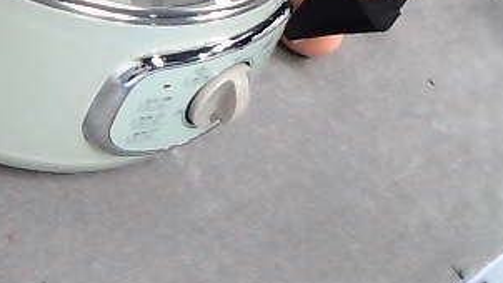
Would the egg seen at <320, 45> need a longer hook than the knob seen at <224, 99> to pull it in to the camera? Yes.
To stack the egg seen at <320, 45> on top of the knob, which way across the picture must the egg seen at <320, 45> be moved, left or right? Left.
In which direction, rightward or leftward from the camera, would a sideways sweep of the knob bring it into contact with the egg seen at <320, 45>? Rightward.
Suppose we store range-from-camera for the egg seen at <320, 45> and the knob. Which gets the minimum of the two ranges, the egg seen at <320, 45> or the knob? The knob.
